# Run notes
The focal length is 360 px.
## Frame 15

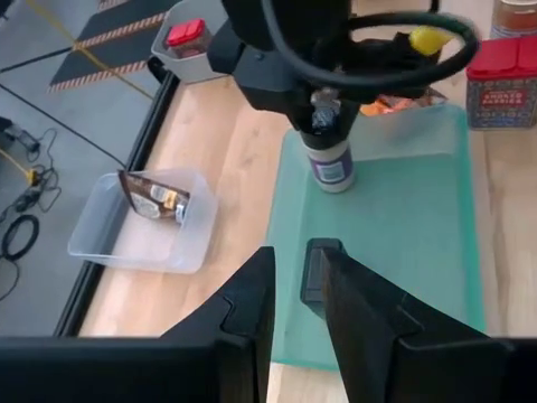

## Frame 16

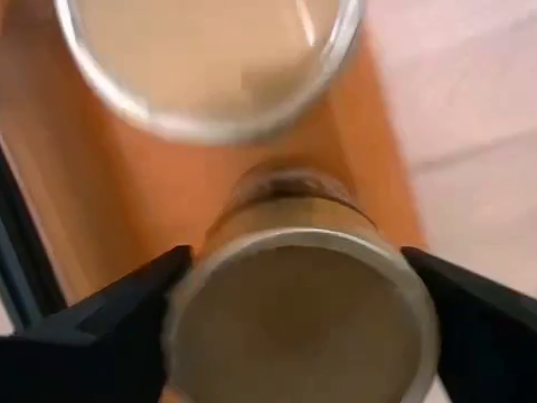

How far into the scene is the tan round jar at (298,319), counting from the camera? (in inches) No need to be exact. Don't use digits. Three inches
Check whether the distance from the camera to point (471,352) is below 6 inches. Yes
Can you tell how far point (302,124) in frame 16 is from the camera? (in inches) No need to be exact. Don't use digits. Seven inches
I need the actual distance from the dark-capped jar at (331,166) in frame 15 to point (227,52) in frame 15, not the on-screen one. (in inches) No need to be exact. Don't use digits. Six inches
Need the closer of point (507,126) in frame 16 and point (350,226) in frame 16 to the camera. Point (350,226) in frame 16
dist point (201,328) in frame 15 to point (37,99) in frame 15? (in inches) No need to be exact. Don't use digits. One hundred forty-six inches
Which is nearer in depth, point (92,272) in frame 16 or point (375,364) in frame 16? Point (375,364) in frame 16
